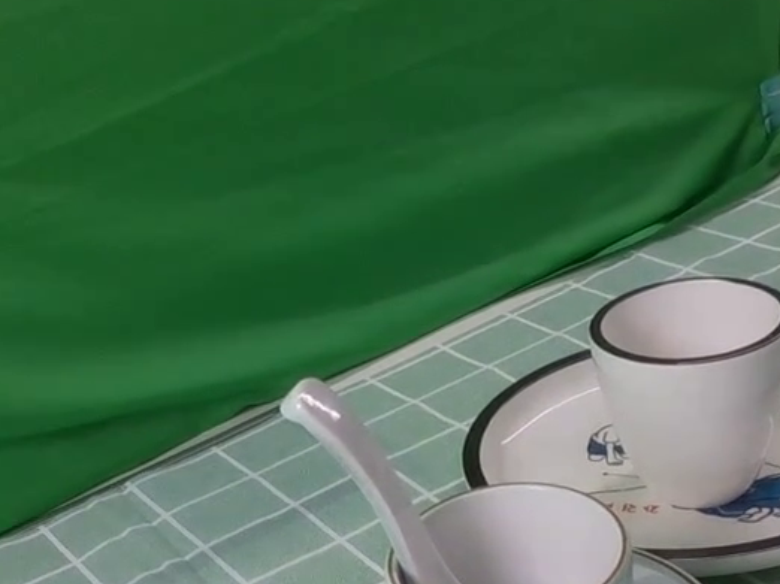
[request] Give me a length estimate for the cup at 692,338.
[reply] 9.4 cm
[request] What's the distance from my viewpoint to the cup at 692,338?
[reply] 54.5 cm
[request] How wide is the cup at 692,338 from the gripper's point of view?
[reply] 6.5 cm
